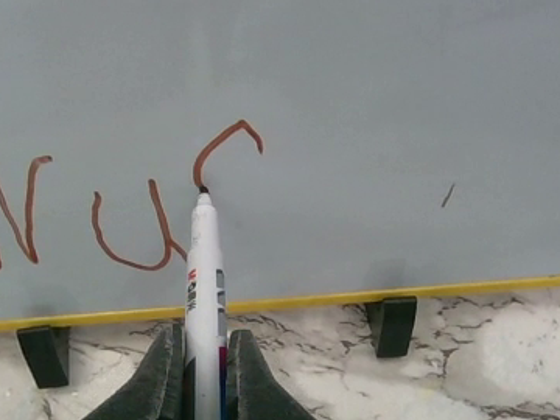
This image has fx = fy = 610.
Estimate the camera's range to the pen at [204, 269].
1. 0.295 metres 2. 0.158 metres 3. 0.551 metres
2
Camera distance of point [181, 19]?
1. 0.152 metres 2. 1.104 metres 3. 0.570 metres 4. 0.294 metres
1
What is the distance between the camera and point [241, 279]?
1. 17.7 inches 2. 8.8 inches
2
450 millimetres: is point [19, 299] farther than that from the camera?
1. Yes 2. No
2
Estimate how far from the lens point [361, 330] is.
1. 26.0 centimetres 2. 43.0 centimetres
1
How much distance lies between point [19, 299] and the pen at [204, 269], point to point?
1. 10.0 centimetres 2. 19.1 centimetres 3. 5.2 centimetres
1
